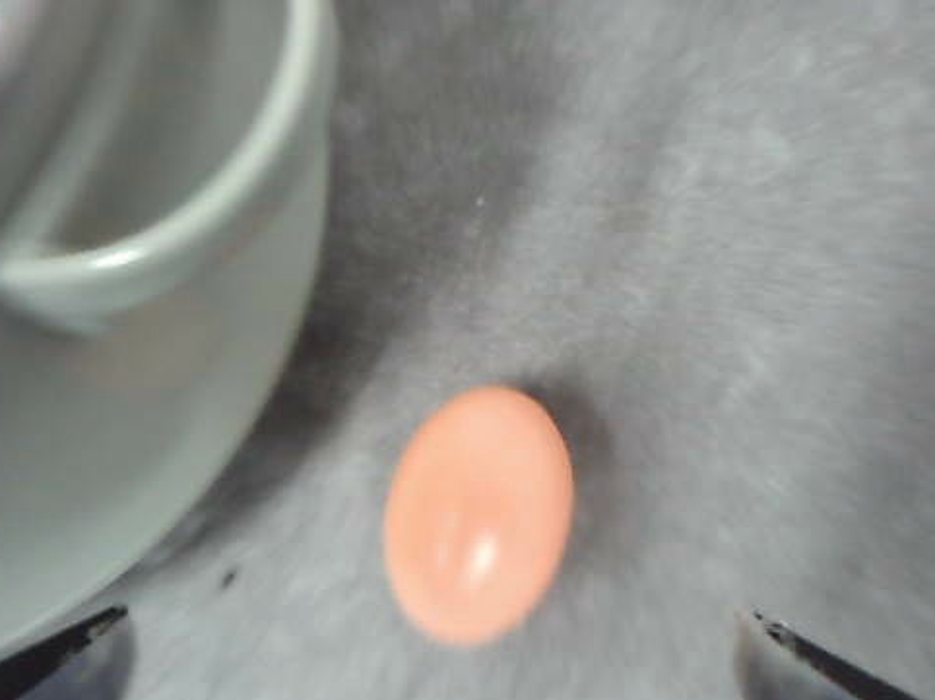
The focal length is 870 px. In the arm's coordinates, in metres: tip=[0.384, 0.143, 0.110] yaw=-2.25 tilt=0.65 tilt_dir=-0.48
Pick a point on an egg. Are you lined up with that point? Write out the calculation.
Egg: at (480, 503)
Where the gripper would land if it went straight down: (502, 659)
Gap right in the image: about -0.002 m
Gap up in the image: about 0.032 m
Image right, in the arm's axes = (cos(yaw), sin(yaw)) = (cos(-2.25), sin(-2.25)) = (-0.628, -0.778)
Image up, in the arm's axes = (-sin(yaw), cos(yaw)) = (0.778, -0.628)
Move = gap right * image right + gap up * image up = -0.002 * (-0.628, -0.778) + 0.032 * (0.778, -0.628) = (0.026, -0.019) m
Target = tip + move = (0.384, 0.143) + (0.026, -0.019) = (0.410, 0.124) m
Distance to move = sqrt(0.026^2 + (-0.019)^2) = 0.032 m
Lined up (within 0.02 m)? 0.032 >= 0.02, so no
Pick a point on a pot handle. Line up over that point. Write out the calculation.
Pot handle: at (70, 291)
Where the gripper would land if it went straight down: (502, 659)
Gap right in the image: about -0.051 m
Gap up in the image: about 0.045 m
Image right, in the arm's axes = (cos(yaw), sin(yaw)) = (cos(-2.25), sin(-2.25)) = (-0.628, -0.778)
Image up, in the arm's axes = (-sin(yaw), cos(yaw)) = (0.778, -0.628)
Move = gap right * image right + gap up * image up = -0.051 * (-0.628, -0.778) + 0.045 * (0.778, -0.628) = (0.067, 0.011) m
Target = tip + move = (0.384, 0.143) + (0.067, 0.011) = (0.451, 0.154) m
Distance to move = sqrt(0.067^2 + 0.011^2) = 0.068 m
Lined up before the move (within 0.02 m)? 0.068 >= 0.02, so no
